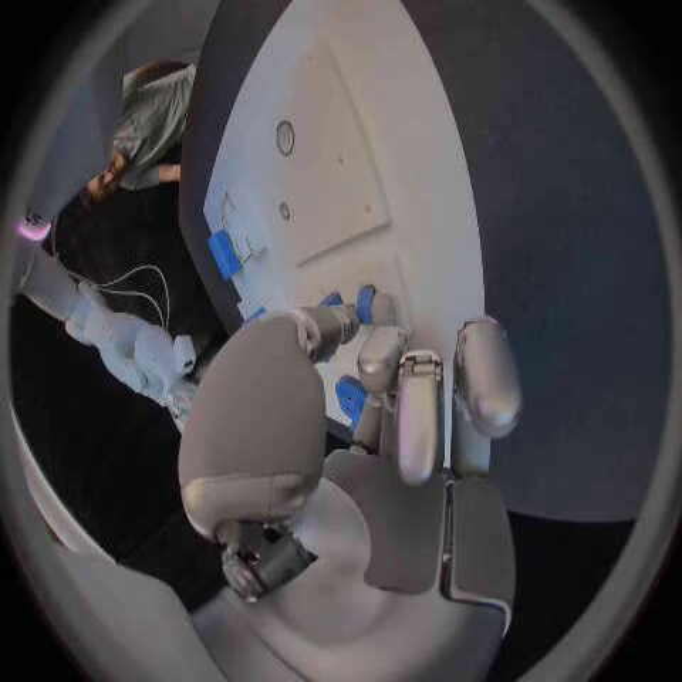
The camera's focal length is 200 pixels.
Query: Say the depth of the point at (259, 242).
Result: Maybe 19.4cm.
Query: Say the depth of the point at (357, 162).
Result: Maybe 9.6cm.
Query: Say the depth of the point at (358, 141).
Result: Maybe 8.9cm.
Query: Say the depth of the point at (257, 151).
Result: Maybe 13.4cm.
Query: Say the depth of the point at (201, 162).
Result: Maybe 21.4cm.
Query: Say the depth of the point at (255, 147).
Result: Maybe 13.3cm.
